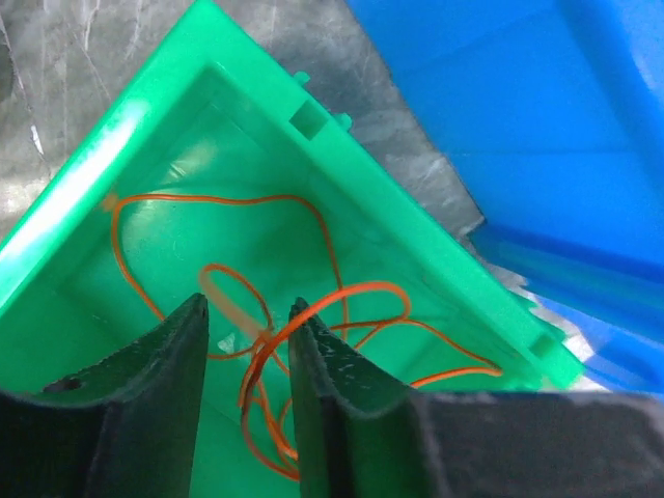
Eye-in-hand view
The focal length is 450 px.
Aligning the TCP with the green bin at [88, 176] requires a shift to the left.
